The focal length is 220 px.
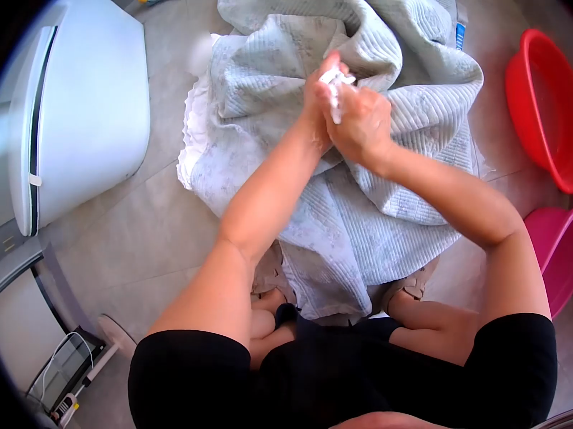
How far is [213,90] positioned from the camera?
1.429 feet

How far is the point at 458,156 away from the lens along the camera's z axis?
35.9cm

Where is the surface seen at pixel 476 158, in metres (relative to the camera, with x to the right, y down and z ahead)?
(0.466, -0.147, 0.379)

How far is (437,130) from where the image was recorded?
0.271m

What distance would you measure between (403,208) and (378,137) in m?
0.282

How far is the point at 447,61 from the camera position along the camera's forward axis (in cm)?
19.0

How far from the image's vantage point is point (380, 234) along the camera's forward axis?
0.485 metres

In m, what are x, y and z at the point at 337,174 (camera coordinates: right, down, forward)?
(0.110, -0.088, 0.468)

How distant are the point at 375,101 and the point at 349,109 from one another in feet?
0.106

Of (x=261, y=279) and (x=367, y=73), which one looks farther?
(x=261, y=279)

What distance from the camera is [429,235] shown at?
0.423m

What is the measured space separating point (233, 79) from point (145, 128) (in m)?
0.346

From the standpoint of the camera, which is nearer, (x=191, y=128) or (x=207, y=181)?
(x=207, y=181)

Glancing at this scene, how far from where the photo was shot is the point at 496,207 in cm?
16.0

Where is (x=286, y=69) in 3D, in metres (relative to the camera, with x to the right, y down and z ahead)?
(-0.007, -0.267, 0.338)

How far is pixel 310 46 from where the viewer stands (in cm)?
31.4

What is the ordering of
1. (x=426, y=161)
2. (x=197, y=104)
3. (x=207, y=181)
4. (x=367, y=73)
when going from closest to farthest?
(x=426, y=161) → (x=367, y=73) → (x=207, y=181) → (x=197, y=104)

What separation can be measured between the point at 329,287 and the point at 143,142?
25.18 inches

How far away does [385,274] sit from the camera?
462 millimetres

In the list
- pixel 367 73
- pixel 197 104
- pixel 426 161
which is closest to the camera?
pixel 426 161

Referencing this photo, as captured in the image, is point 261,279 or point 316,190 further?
point 261,279

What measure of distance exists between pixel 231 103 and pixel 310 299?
512 mm

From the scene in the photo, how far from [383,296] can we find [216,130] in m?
0.604
